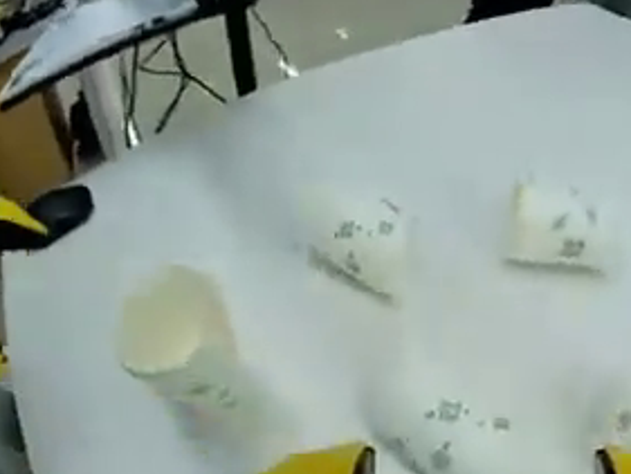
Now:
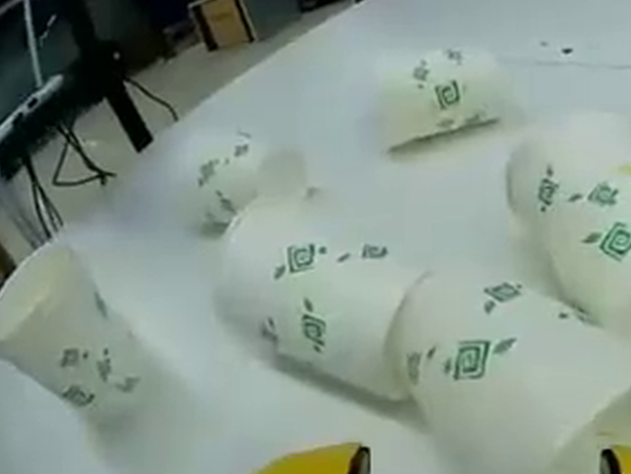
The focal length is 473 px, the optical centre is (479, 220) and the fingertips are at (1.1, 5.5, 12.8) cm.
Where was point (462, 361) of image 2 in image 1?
out of view
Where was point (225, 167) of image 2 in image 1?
[366, 238]
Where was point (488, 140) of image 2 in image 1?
[586, 289]
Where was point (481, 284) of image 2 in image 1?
out of view
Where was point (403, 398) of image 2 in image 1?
out of view
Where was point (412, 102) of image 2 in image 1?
[540, 235]
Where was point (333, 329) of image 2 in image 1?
[457, 466]
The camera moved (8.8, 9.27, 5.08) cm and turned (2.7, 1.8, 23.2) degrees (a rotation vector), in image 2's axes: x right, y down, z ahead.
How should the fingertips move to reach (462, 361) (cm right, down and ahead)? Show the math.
Same point in image 1: out of view, so can't triangulate
Depth ≈ 12.8 cm
Right of the camera = (x − centre x) × depth ÷ focal length = (462 − 479) × 12.8 ÷ 473 = -0.5 cm
Down from the camera = (y − centre y) × depth ÷ focal length = (361 − 220) × 12.8 ÷ 473 = 3.8 cm
Offset = (right, down, depth) − fingertips = (-0.5, 3.8, 12.8) − (1.1, 5.5, 12.8) = (-1.6, -1.7, 0.0) cm
Between the fingers? maybe
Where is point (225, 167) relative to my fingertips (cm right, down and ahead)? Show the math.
Same point in image 1: (366, 238)
Lens distortion: too large to triangulate
Depth ≈ 26.9 cm
Right of the camera ≈ -16.2 cm
Down from the camera ≈ -3.4 cm
Offset = (right, down, depth) − fingertips = (-16.2, -3.4, 26.9) − (1.1, 5.5, 12.8) = (-17.3, -8.9, 14.1) cm
Between the fingers? no
